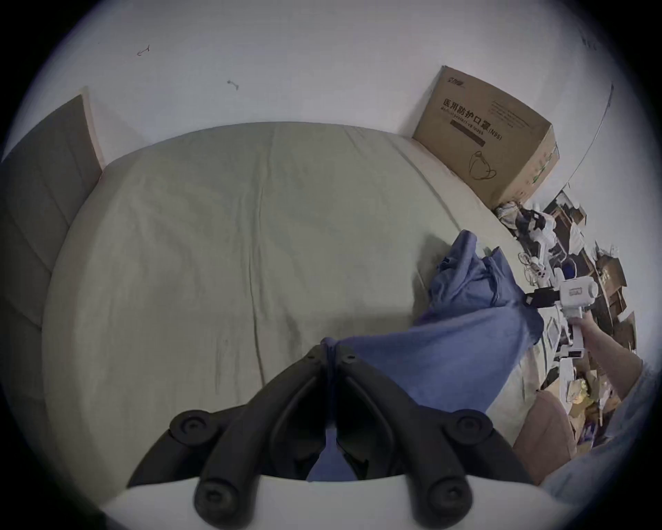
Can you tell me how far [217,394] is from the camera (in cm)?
16.3

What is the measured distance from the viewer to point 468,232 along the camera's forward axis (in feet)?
1.058

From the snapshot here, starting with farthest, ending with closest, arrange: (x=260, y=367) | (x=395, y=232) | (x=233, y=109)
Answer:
(x=233, y=109) → (x=395, y=232) → (x=260, y=367)

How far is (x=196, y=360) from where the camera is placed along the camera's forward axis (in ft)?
0.578

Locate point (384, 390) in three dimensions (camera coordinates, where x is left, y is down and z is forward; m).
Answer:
(-0.020, 0.047, 0.063)

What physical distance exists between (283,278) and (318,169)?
0.995ft

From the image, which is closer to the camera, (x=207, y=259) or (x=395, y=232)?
(x=207, y=259)

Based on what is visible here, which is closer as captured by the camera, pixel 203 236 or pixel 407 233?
pixel 203 236

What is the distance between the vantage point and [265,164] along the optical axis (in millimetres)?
409

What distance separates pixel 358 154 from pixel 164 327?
629 millimetres

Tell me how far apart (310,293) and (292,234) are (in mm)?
105

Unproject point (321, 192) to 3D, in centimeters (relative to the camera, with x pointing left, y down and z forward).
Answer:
(2.0, -15.0, 38.4)

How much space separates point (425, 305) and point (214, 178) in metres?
0.481

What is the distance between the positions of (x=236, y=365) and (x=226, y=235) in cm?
19.4

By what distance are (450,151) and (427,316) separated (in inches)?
34.72

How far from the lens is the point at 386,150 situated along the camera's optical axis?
627 mm

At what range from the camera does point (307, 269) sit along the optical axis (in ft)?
0.908

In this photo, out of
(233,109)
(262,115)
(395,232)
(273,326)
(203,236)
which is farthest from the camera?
(262,115)

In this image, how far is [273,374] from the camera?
0.633ft

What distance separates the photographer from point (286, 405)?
57 mm

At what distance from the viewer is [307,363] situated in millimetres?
87

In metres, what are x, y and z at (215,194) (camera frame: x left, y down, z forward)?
(0.226, -0.140, 0.323)

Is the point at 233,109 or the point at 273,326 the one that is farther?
the point at 233,109
